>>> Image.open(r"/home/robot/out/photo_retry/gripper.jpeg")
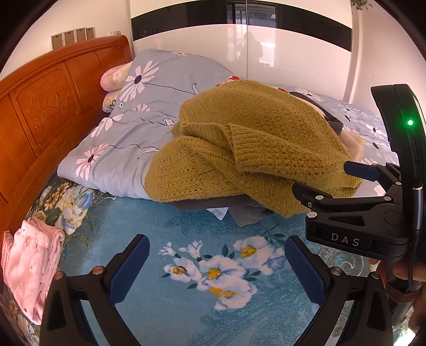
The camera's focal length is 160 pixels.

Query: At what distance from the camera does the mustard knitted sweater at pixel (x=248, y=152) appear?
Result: Around 194mm
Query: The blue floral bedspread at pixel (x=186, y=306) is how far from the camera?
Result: Around 224mm
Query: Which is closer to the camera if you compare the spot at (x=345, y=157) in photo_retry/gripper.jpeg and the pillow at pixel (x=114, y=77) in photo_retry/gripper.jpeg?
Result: The spot at (x=345, y=157) in photo_retry/gripper.jpeg
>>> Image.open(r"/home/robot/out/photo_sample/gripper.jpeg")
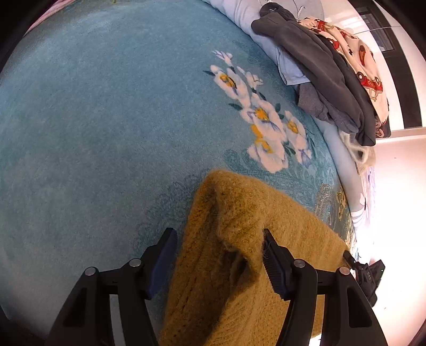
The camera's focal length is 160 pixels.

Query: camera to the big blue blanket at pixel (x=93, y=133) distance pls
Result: Around 100mm
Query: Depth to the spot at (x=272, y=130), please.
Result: Around 211mm
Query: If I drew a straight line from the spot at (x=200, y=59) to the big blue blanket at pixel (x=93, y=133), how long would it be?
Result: Around 151mm
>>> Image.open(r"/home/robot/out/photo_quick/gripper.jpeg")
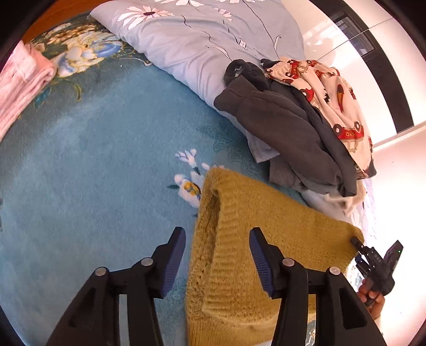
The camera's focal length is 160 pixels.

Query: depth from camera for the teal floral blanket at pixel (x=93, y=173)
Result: Around 166mm
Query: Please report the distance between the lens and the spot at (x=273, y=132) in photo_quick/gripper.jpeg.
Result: Around 230mm
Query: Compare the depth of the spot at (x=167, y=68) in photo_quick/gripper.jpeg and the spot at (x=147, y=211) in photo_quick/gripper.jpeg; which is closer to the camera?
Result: The spot at (x=147, y=211) in photo_quick/gripper.jpeg
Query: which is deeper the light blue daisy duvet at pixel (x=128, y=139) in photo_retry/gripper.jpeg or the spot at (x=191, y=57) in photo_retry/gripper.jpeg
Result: The spot at (x=191, y=57) in photo_retry/gripper.jpeg
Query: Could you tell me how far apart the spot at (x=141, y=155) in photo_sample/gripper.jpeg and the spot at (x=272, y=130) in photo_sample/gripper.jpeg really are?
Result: Around 174mm
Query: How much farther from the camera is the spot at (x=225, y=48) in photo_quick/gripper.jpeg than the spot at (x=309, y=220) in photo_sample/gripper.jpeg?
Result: 123mm
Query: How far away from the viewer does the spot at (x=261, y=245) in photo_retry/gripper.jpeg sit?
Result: Around 293mm
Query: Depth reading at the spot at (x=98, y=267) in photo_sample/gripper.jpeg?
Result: Around 94mm
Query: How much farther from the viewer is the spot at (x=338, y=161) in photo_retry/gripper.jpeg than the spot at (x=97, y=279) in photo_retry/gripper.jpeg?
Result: Around 141mm
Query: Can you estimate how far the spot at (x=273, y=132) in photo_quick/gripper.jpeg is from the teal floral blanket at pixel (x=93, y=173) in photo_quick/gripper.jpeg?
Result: Around 262mm
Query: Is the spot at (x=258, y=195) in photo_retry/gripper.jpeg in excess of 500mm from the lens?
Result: No
